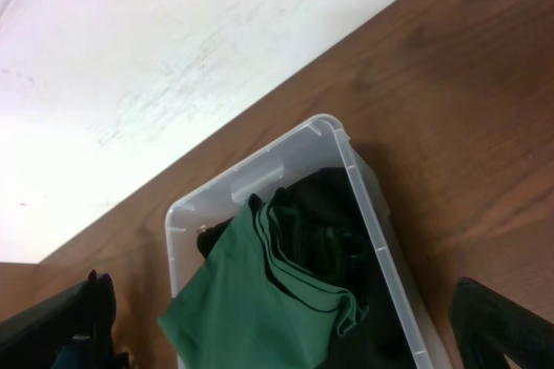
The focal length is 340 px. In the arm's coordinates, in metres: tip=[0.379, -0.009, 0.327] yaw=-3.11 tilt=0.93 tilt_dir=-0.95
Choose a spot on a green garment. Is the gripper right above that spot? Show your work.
Green garment: at (253, 305)
Going straight down, the gripper lands at: (476, 290)
Gap right in the image ≈ -0.183 m
Gap up in the image ≈ -0.015 m
Image right, in the arm's axes = (cos(yaw), sin(yaw)) = (cos(-3.11), sin(-3.11)) = (-1.000, -0.032)
Image up, in the arm's axes = (-sin(yaw), cos(yaw)) = (0.032, -1.000)
Move = gap right × image right + gap up × image up = -0.183 × (-1.000, -0.032) + (-0.015) × (0.032, -1.000) = (0.183, 0.021) m
New position = tip + move = (0.379, -0.009) + (0.183, 0.021) = (0.562, 0.012) m
Distance to move = √(0.183² + 0.021²) = 0.184 m
Lined up (within 0.02 m)? 0.184 ≥ 0.02, so no
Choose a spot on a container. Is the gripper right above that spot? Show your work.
Container: at (363, 205)
Going straight down, the gripper lands at: (476, 290)
Gap right in the image ≈ -0.065 m
Gap up in the image ≈ 0.075 m
Image right, in the arm's axes = (cos(yaw), sin(yaw)) = (cos(-3.11), sin(-3.11)) = (-1.000, -0.032)
Image up, in the arm's axes = (-sin(yaw), cos(yaw)) = (0.032, -1.000)
Move = gap right × image right + gap up × image up = -0.065 × (-1.000, -0.032) + 0.075 × (0.032, -1.000) = (0.067, -0.073) m
New position = tip + move = (0.379, -0.009) + (0.067, -0.073) = (0.446, -0.082) m
Distance to move = √(0.067² + (-0.073)²) = 0.099 m
Lined up (within 0.02 m)? 0.099 ≥ 0.02, so no
